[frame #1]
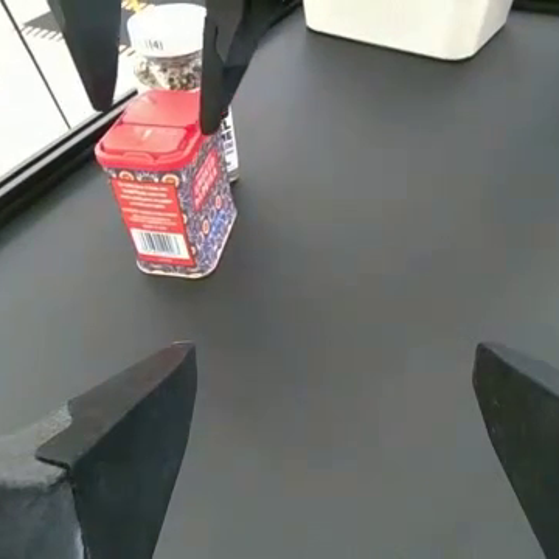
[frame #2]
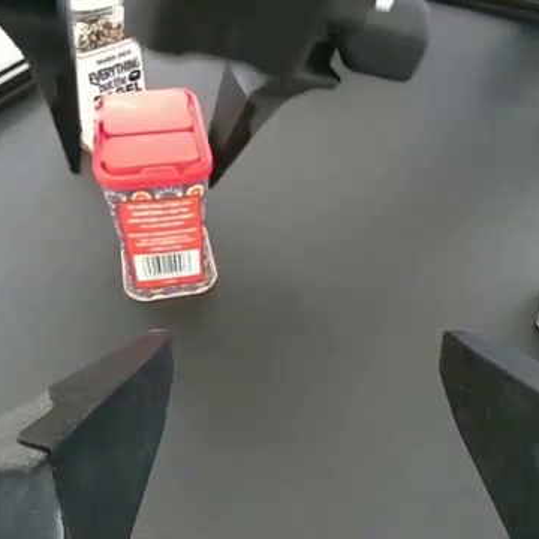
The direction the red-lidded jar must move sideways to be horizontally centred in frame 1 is right.
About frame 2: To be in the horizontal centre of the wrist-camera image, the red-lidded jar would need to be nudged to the right.
